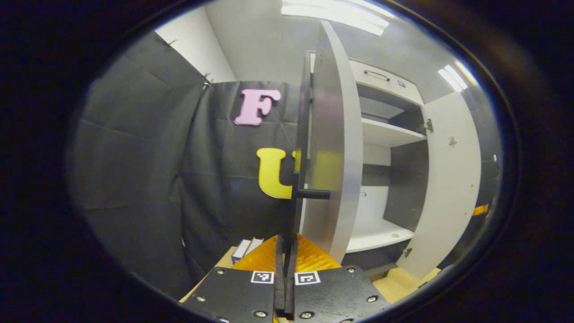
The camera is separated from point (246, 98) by 0.676 m.
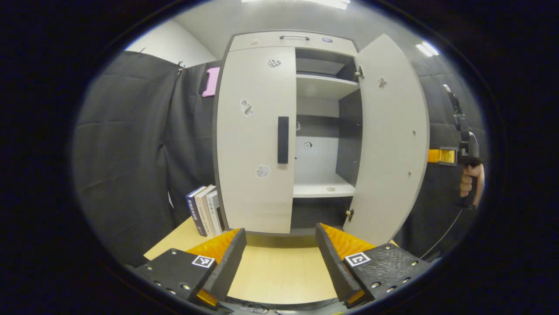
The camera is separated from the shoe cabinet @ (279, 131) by 0.389 m.
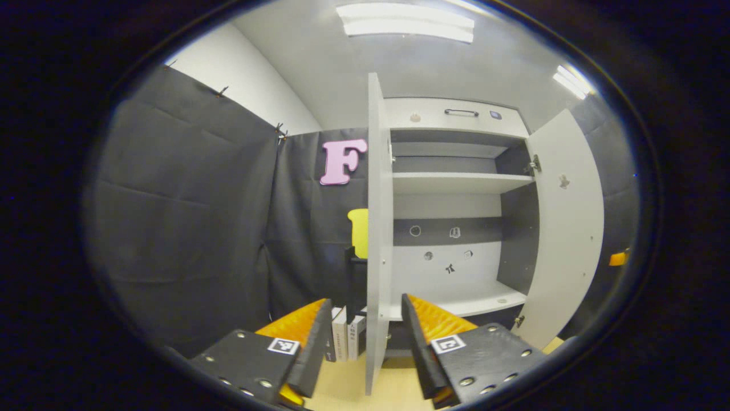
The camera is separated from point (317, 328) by 0.089 m.
